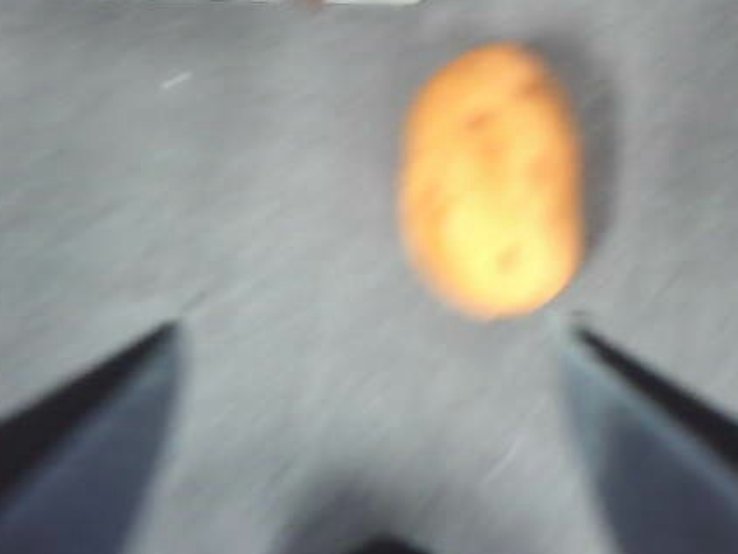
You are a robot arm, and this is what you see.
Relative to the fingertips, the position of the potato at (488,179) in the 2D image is higher.
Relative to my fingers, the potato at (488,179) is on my right.
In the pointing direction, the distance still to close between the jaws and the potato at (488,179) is 12.8 cm.
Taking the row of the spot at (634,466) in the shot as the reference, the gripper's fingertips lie above it.
